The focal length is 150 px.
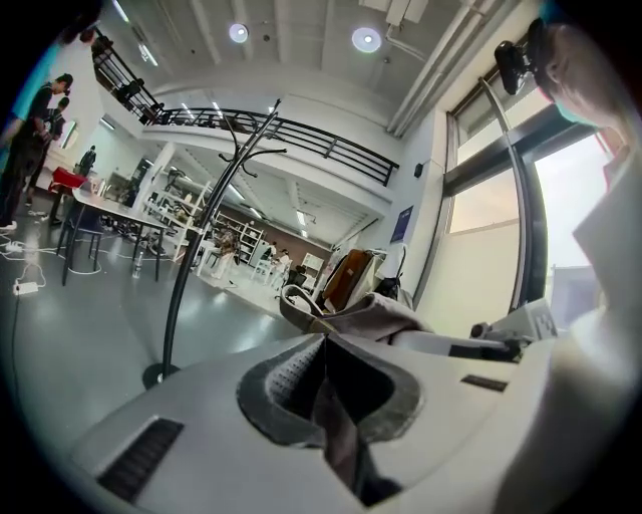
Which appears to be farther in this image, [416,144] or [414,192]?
[416,144]

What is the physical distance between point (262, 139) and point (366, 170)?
216.1 centimetres

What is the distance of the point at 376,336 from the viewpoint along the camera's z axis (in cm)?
11.7

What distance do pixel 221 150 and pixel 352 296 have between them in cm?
365.5

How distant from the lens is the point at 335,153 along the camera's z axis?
8.897 feet

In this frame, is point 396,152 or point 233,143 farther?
point 396,152

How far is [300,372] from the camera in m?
0.075

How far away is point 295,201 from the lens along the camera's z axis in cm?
405.4

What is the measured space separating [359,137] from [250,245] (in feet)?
15.417

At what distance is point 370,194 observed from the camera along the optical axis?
100.58 inches

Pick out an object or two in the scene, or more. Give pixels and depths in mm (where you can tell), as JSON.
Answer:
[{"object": "fabric", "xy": [340, 428]}, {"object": "coat rack", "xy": [198, 237], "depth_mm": 588}]

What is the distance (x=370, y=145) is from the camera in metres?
2.808

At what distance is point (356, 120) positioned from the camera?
113.04 inches

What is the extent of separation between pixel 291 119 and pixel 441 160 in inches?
127.90

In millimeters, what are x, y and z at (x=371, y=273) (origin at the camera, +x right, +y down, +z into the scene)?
(421, 132, 1286)

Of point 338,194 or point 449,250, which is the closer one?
point 449,250

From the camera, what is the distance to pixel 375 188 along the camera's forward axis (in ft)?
8.212

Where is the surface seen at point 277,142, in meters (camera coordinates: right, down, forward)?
(-0.876, -2.219, 2.409)
